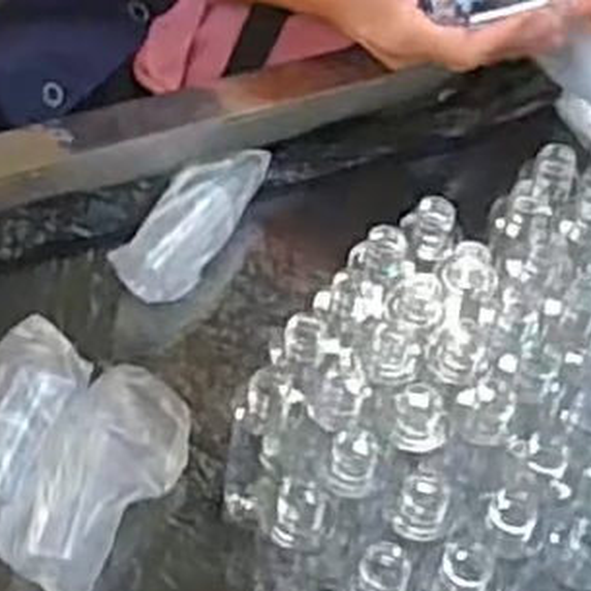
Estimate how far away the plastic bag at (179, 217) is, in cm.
64.8
